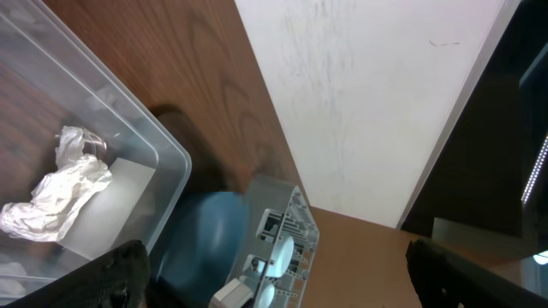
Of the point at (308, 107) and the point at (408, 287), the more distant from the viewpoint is the point at (408, 287).
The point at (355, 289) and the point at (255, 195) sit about 0.695 meters from each other.
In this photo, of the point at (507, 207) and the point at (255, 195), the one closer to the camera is the point at (255, 195).
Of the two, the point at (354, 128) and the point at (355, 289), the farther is the point at (355, 289).
